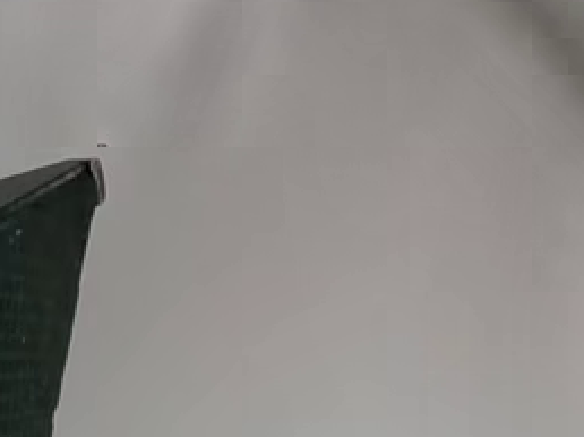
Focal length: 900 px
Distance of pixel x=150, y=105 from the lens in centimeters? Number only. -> 20.5
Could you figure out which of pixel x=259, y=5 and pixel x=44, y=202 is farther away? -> pixel x=259, y=5
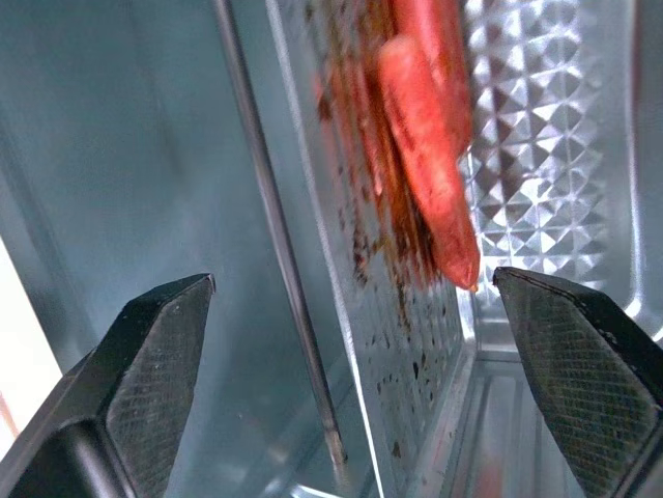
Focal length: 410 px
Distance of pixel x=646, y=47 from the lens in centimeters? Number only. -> 17.8
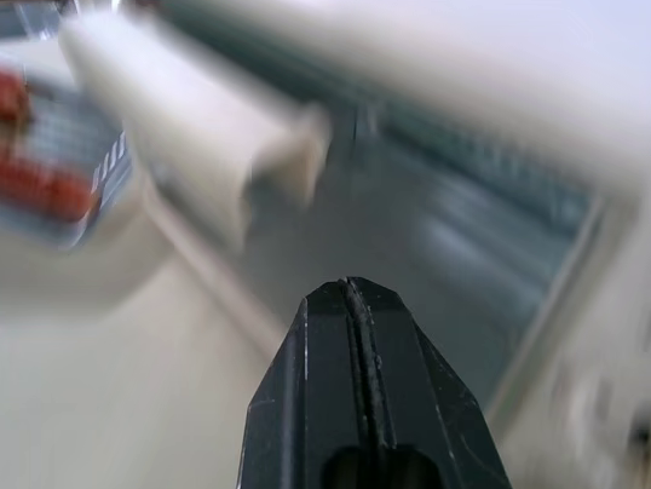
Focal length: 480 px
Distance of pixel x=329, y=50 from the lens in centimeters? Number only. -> 12.0
